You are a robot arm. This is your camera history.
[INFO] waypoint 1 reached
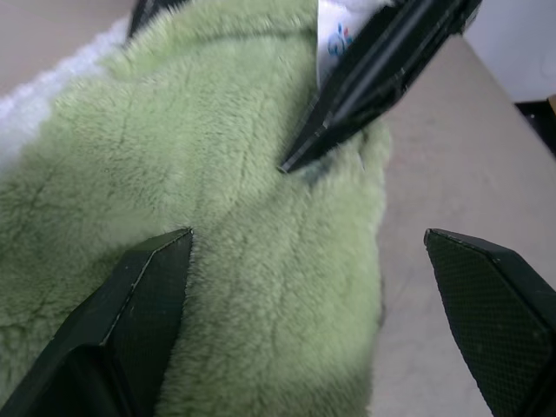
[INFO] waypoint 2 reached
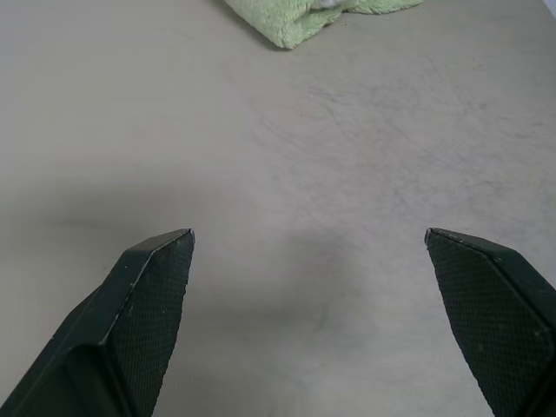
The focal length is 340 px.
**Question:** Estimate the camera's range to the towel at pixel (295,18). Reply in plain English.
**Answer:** The camera depth at the towel at pixel (295,18) is 20.3 centimetres.

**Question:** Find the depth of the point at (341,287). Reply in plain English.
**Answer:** The camera depth at the point at (341,287) is 14.3 centimetres.

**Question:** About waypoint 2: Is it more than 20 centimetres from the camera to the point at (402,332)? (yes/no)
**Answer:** no

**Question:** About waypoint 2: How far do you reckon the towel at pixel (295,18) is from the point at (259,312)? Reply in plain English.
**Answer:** As the crow flies, the towel at pixel (295,18) to the point at (259,312) is 16.9 centimetres.

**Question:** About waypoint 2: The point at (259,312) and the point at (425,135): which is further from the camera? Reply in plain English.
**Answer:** Of the point at (259,312) and the point at (425,135), the one sitting further away is the point at (425,135).

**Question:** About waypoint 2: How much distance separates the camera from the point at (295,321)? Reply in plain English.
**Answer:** The distance from the camera to the point at (295,321) is 13.6 centimetres.

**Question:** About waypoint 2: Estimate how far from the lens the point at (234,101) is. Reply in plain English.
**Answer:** The camera depth at the point at (234,101) is 19.7 centimetres.

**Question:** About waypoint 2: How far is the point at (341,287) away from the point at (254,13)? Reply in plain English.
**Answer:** The segment joining the point at (341,287) and the point at (254,13) has a length of 16.6 centimetres.

